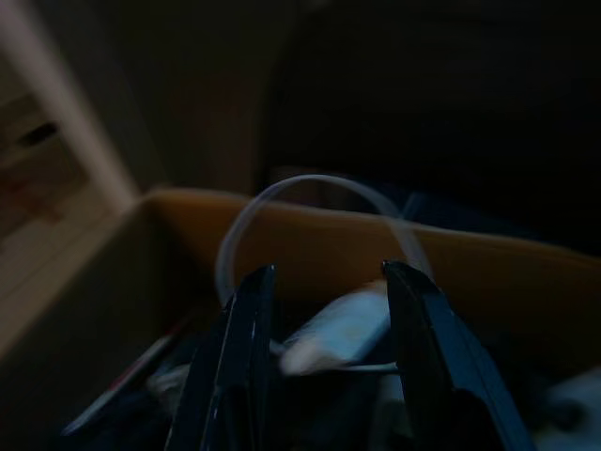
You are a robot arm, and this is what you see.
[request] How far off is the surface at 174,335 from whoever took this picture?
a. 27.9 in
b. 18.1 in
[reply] b.
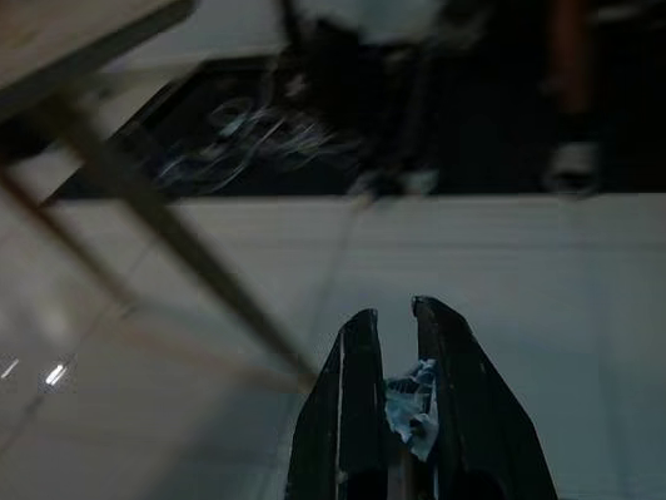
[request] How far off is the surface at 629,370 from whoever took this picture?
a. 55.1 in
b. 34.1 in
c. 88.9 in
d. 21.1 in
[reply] b.
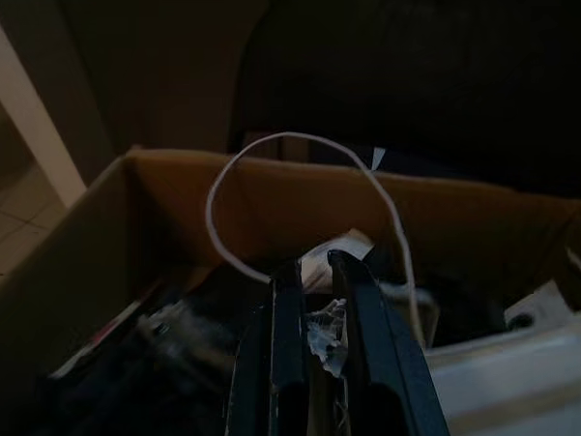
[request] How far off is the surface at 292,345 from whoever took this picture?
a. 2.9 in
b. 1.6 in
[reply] a.
